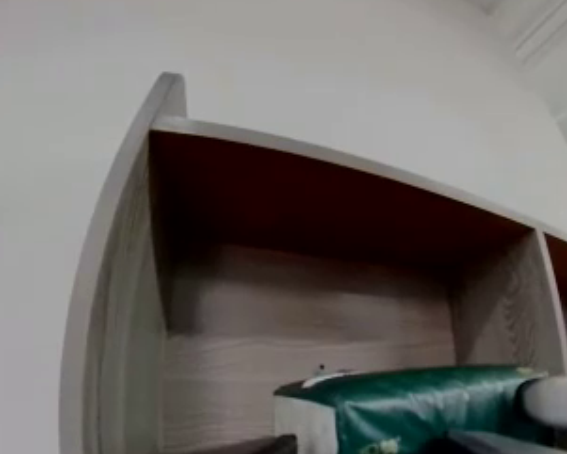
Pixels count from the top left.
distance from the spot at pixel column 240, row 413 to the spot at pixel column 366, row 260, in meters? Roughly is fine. I get 0.19 m.
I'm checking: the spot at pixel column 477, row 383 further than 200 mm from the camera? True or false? false
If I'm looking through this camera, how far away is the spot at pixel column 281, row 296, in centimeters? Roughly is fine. It's roughly 26 cm from the lens.
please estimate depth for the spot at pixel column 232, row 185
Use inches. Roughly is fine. Its depth is about 8 in.
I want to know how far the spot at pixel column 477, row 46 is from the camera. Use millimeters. Depth: 798 mm.
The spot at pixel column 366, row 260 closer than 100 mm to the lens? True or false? false
